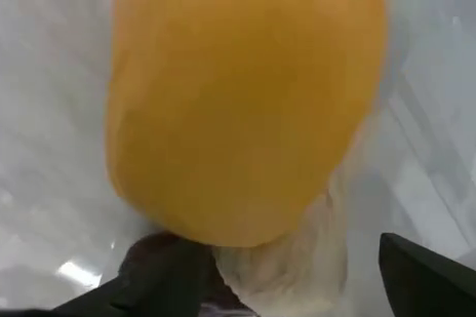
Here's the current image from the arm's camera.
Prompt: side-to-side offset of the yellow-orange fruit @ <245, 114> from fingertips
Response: left 0.014 meters

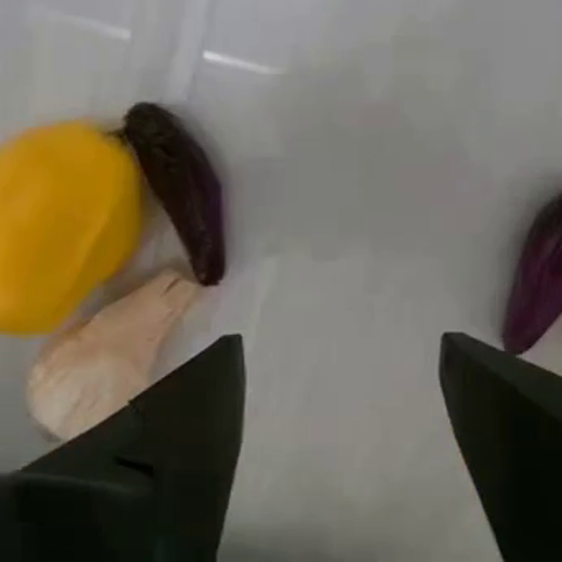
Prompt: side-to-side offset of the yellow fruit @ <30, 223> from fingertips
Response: left 0.076 meters

